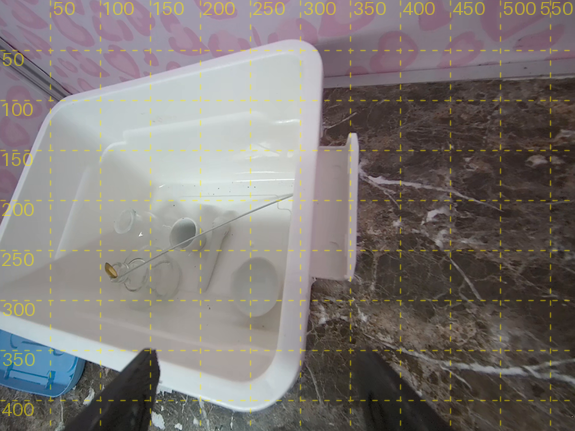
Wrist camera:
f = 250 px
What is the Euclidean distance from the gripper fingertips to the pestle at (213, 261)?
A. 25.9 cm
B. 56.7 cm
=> A
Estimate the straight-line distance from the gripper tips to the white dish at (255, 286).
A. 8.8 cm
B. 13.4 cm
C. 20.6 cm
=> C
